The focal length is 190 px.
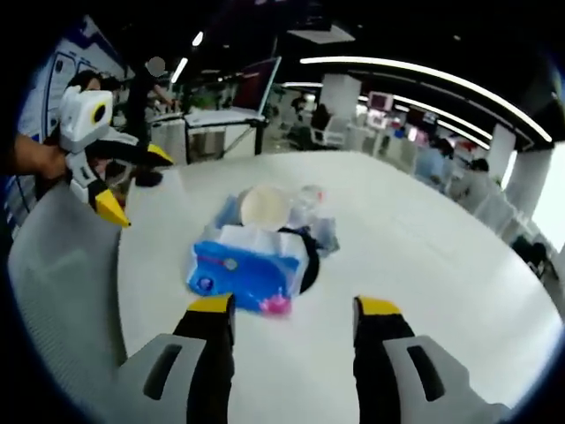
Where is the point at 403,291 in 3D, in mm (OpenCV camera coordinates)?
(179, 123, 240)

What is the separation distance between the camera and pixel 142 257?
219 mm

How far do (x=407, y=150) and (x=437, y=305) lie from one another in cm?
226.4

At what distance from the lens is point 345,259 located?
0.960 ft

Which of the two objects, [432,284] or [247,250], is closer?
[247,250]

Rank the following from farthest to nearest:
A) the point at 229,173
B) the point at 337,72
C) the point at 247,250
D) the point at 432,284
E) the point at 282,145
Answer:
the point at 337,72 > the point at 282,145 > the point at 229,173 > the point at 432,284 > the point at 247,250

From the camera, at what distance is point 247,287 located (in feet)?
0.676

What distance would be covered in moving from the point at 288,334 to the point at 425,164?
7.751 ft

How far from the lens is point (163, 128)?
1299mm

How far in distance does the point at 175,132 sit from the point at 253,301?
1758 millimetres

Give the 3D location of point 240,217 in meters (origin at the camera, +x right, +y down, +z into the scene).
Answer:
(-0.067, 0.004, 0.245)

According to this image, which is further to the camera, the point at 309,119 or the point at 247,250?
the point at 309,119

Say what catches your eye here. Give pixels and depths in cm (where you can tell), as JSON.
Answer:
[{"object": "clear crumpled bag", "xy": [311, 205]}, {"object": "round cream-lidded container", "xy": [263, 205], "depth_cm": 25.4}, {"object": "blue-and-white plastic packet", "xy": [236, 270], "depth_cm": 21.7}]

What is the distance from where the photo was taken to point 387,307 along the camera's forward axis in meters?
0.078

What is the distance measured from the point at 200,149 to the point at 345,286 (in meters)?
2.116

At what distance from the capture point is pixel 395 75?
11.355 feet

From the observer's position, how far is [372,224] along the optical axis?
15.42 inches

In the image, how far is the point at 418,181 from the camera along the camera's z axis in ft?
2.640
